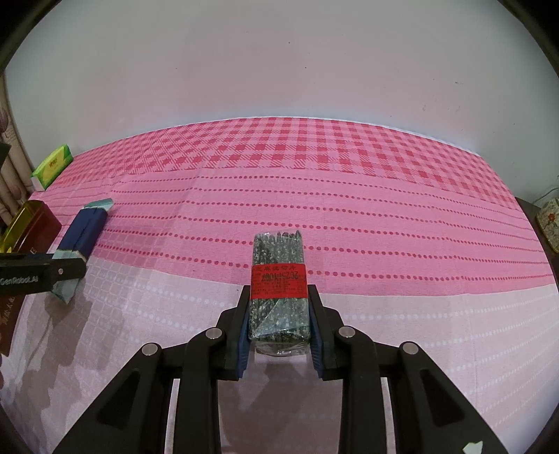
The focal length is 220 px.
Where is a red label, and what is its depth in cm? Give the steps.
Location: (278, 279)
Edges: (251, 281), (306, 280)
Span in pixels = √((306 − 251)² + (281 − 280)²) = 55 px
Physical span ≈ 2.5 cm
Distance from the camera = focal length × physical span / span in pixels = 220 × 2.5 / 55 = 10.0 cm
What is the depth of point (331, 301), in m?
0.125
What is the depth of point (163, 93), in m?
0.294
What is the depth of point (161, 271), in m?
0.144
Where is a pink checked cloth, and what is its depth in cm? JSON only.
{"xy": [420, 244], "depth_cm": 14.7}
